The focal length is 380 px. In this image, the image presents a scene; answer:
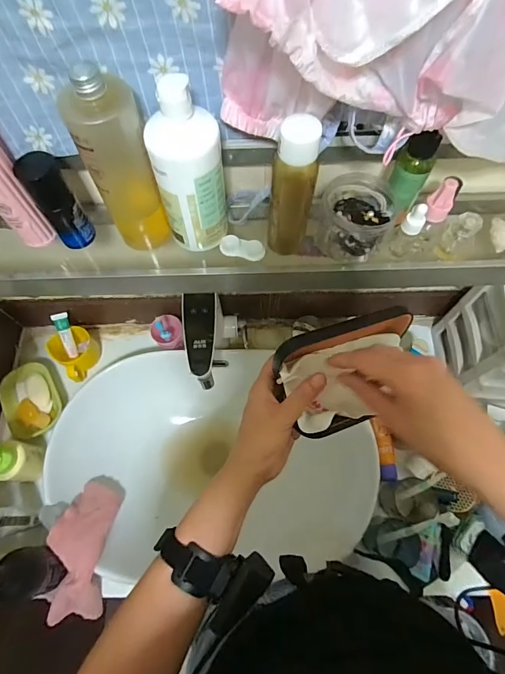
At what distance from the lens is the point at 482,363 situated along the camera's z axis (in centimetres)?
64.3

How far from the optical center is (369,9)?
0.221 metres

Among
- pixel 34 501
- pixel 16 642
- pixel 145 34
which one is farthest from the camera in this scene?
pixel 34 501

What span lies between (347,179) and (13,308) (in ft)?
2.427

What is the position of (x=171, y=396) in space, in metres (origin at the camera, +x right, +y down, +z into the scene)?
(-0.178, 0.128, 0.829)

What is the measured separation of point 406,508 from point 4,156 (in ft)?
2.625

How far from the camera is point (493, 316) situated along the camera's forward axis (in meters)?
0.616

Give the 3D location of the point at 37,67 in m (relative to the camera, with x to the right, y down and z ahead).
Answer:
(-0.188, -0.235, 0.316)

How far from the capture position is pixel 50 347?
2.455 ft

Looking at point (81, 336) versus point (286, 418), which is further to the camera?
point (81, 336)

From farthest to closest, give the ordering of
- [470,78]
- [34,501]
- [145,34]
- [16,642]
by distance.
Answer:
1. [34,501]
2. [16,642]
3. [145,34]
4. [470,78]

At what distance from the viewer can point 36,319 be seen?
2.767ft

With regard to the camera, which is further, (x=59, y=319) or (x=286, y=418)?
(x=59, y=319)

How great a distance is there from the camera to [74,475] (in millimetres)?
691

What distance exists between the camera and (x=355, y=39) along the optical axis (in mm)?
233

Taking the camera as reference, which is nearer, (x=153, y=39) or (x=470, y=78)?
(x=470, y=78)

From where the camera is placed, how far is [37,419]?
2.390 feet

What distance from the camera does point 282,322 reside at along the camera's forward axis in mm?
846

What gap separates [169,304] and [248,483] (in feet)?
1.567

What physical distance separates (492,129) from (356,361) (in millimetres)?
218

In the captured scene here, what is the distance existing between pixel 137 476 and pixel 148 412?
0.127 m

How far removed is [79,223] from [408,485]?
67.9 cm

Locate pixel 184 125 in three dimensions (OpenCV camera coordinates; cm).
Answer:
(-5.8, -18.1, 31.5)
